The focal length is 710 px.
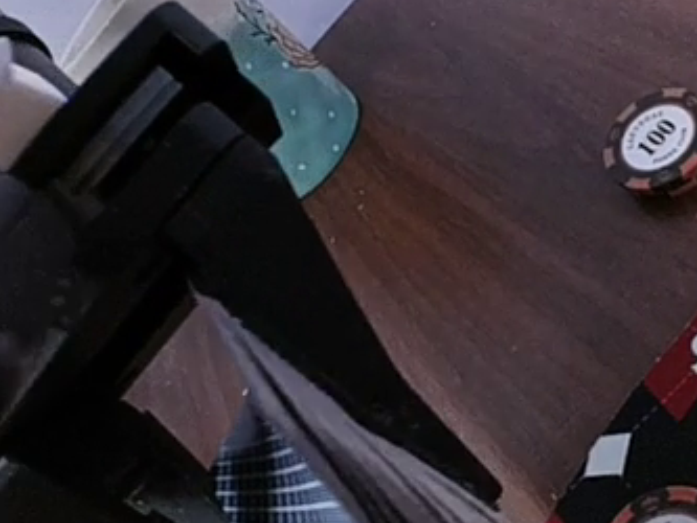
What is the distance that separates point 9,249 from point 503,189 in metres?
0.234

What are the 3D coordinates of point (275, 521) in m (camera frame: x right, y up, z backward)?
(-0.013, -0.044, -0.116)

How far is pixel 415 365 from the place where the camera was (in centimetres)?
25.5

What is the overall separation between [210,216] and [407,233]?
0.196 m

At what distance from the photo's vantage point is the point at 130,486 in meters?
0.139

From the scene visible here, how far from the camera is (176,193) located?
10.5 cm

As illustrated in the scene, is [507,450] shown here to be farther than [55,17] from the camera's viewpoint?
No

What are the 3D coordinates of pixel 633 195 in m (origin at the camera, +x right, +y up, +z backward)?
(0.093, 0.022, -0.218)

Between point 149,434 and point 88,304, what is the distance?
56 mm

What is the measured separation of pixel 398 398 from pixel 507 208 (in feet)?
0.518

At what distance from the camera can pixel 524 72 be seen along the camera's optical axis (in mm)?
291

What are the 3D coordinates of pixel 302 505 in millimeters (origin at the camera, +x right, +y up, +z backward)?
(-8, -37, -105)

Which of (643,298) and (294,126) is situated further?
(294,126)

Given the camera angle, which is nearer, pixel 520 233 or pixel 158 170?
pixel 158 170

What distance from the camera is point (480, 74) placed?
312 mm

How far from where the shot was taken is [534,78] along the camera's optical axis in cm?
28.3

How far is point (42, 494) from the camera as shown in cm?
10.4

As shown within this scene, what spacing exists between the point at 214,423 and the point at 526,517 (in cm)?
18.2

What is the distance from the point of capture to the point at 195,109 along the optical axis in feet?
0.353

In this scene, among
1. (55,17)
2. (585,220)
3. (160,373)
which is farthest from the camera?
(55,17)

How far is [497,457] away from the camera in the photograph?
211 millimetres

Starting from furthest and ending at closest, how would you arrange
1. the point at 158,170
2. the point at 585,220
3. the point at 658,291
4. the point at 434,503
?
1. the point at 585,220
2. the point at 658,291
3. the point at 158,170
4. the point at 434,503

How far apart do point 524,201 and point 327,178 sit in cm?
13.5
